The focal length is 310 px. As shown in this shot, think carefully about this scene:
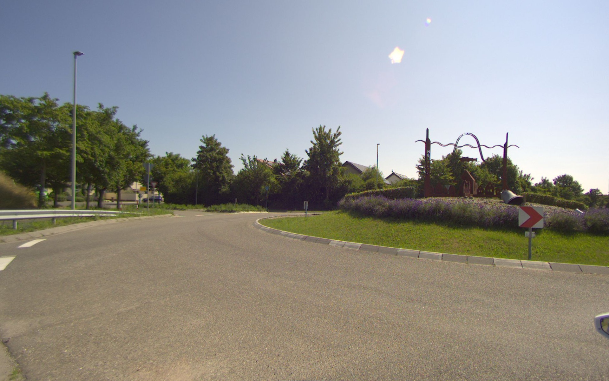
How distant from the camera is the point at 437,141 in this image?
16567 millimetres

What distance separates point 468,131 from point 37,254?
59.9 feet

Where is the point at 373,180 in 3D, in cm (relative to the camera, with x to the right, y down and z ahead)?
(925, -164, 4345)

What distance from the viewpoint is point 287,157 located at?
42.6 metres

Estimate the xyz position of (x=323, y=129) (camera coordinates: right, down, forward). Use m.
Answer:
(2.22, -8.23, 42.20)

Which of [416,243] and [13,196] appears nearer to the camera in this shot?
[416,243]

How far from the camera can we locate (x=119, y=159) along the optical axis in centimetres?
2775

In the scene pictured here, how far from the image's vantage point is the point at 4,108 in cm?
2024

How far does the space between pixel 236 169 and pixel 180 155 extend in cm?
2092

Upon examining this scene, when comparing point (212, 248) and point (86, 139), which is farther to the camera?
point (86, 139)

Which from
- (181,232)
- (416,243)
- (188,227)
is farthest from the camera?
(188,227)

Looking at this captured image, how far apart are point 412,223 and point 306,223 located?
194 inches

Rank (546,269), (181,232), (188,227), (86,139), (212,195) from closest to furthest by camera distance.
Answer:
(546,269) → (181,232) → (188,227) → (86,139) → (212,195)

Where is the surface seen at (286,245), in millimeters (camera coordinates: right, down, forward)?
(-545, 1354, 8281)

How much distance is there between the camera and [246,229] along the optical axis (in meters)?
11.9

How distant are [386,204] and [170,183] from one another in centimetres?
4973

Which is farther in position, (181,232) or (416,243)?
(181,232)

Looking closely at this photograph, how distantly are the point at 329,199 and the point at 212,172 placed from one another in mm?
18510

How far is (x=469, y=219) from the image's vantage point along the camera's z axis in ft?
35.3

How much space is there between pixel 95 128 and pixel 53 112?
10.8 feet

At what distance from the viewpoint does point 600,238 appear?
30.0 feet

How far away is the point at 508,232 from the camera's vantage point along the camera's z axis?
9.63 meters

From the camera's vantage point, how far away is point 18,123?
18499mm
